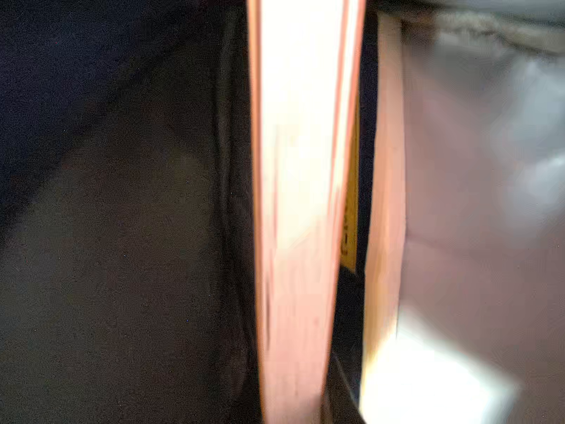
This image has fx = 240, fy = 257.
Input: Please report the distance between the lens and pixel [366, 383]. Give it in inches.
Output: Approximately 5.4 inches.
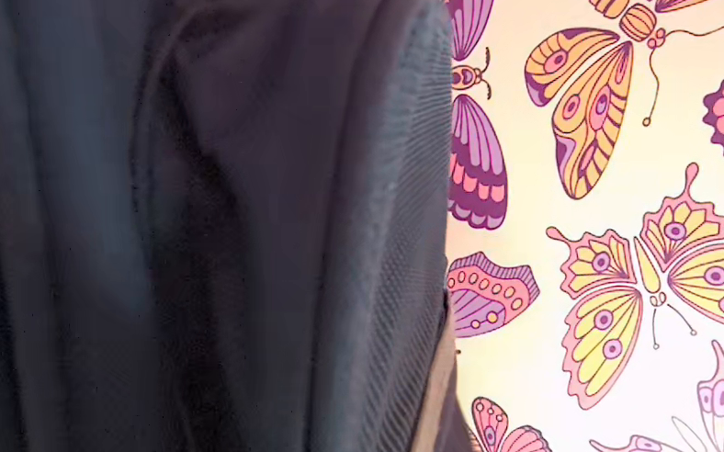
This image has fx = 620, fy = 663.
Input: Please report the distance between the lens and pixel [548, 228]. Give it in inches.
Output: Approximately 28.7 inches.
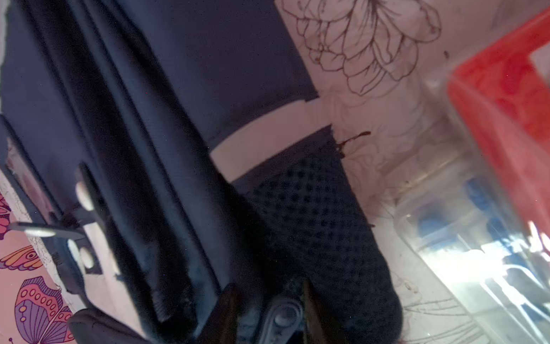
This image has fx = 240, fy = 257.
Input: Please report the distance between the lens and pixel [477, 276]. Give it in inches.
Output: Approximately 3.8 inches.
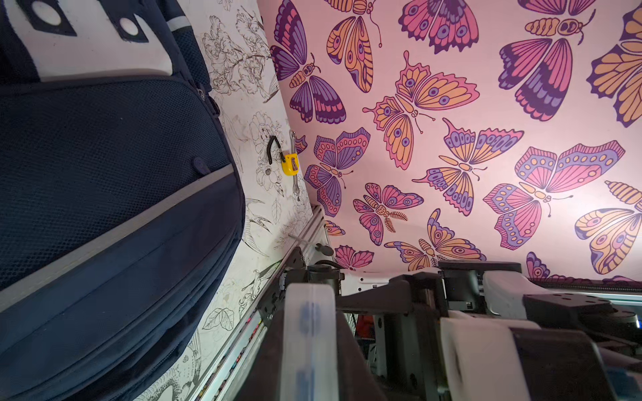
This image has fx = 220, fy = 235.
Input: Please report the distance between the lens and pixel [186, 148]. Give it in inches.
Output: Approximately 9.1 inches.
